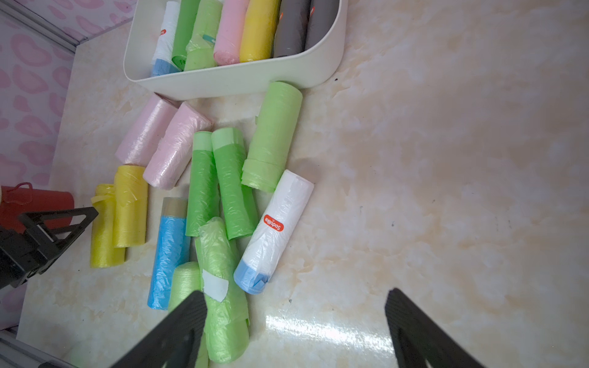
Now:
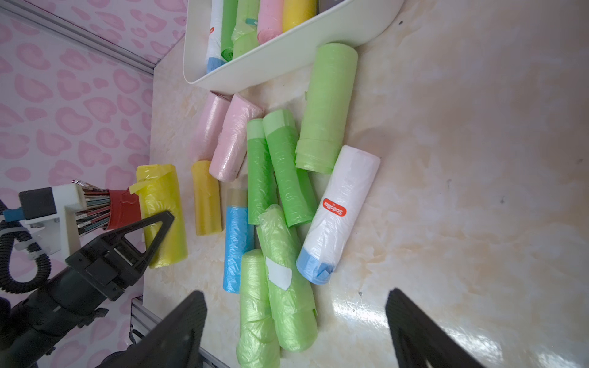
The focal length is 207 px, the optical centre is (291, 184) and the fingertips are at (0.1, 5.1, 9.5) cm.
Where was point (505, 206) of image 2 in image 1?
[394, 228]
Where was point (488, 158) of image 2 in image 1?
[386, 193]
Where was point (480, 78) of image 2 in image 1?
[384, 135]
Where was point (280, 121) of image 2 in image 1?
[229, 139]
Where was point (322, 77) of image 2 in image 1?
[272, 109]
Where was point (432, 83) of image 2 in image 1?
[354, 132]
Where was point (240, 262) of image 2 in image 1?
[171, 275]
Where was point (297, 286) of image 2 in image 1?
[232, 297]
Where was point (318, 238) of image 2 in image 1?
[257, 250]
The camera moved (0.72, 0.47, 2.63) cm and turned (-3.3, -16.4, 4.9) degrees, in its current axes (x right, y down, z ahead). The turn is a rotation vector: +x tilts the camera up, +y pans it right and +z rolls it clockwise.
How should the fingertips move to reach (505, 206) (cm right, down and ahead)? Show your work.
In image 1: (394, 228)
Lens distortion: small
With the camera's turn undone = (394, 228) rotated by (3.3, 16.4, -4.9) degrees = (485, 210)
Disparity in x = 485 - 505 = -20 px
Pixels from centre = 485 - 291 = 194 px
Depth = (focal length * move right - pixels from centre * move ahead) / disparity = (207 * 0.72 - 194 * 2.63) / (-20) = (149.04 - 510.22) / (-20) = -361.18 / (-20) = 18.1 cm
Right of the camera ~ 18.8 cm
Down from the camera ~ 1.8 cm
Offset = (right, down, depth) - fingertips = (18.8, 1.8, 18.1) - (0.1, 5.1, 9.5) = (18.7, -3.3, 8.6) cm
Is that point where the fingertips would close? no
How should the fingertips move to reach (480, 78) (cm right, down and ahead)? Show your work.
In image 1: (384, 135)
Lens distortion: small, but non-square pixels can throw off triangulation
Estimated depth ~ 18.7 cm
Right of the camera ~ 17.2 cm
Down from the camera ~ -9.0 cm
Offset = (right, down, depth) - fingertips = (17.2, -9.0, 18.7) - (0.1, 5.1, 9.5) = (17.1, -14.1, 9.2) cm
Is that point where the fingertips would close? no
